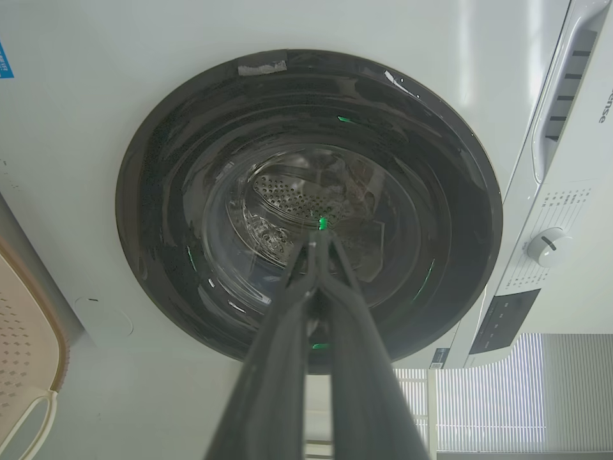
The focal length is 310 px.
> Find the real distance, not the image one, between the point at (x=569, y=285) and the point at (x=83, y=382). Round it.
96 centimetres.
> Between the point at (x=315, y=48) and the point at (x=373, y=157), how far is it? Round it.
13 centimetres.
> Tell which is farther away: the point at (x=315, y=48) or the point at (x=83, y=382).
The point at (x=83, y=382).
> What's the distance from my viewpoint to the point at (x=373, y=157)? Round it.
35 centimetres.
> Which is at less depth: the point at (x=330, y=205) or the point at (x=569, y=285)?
The point at (x=330, y=205).
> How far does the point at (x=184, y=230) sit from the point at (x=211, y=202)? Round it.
5 centimetres.
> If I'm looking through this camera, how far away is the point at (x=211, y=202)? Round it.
42 centimetres.
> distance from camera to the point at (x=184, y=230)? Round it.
43 centimetres.
